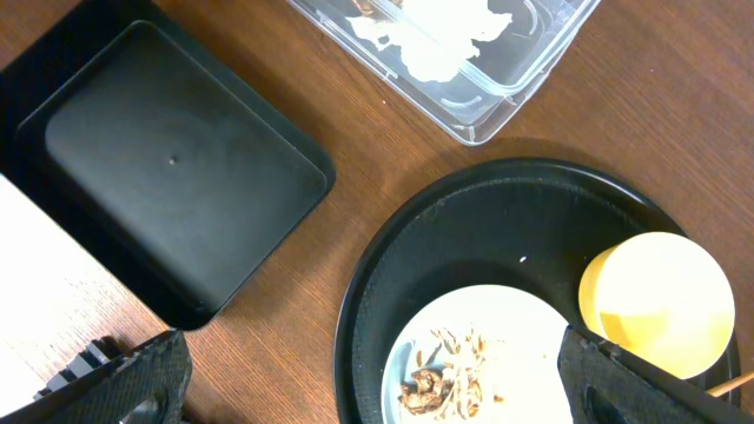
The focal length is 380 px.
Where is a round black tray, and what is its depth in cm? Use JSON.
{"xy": [511, 223], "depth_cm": 36.5}
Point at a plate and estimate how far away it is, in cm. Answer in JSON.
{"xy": [485, 307], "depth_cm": 34.4}
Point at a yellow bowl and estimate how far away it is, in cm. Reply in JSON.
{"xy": [655, 295], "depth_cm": 35.3}
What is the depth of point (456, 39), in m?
0.364
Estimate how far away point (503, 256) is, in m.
0.361
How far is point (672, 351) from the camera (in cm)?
33.1
